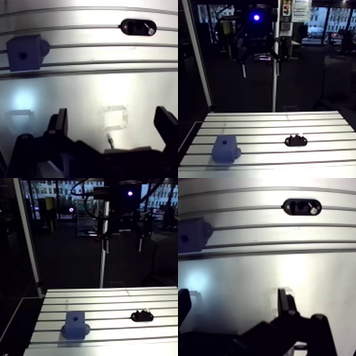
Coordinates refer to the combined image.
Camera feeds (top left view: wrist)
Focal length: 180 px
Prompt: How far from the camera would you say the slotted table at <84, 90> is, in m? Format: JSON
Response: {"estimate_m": 0.523}

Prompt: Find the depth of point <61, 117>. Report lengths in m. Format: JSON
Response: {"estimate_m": 0.145}

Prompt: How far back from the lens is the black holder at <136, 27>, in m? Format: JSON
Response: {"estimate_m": 0.447}

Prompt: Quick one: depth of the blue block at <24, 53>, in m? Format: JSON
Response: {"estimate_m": 0.408}

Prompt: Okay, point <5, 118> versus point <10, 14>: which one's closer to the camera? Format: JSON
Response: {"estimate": "point <10, 14>"}

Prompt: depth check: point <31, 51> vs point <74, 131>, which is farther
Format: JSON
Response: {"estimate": "point <74, 131>"}

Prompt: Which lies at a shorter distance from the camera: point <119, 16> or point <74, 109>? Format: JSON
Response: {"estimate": "point <119, 16>"}

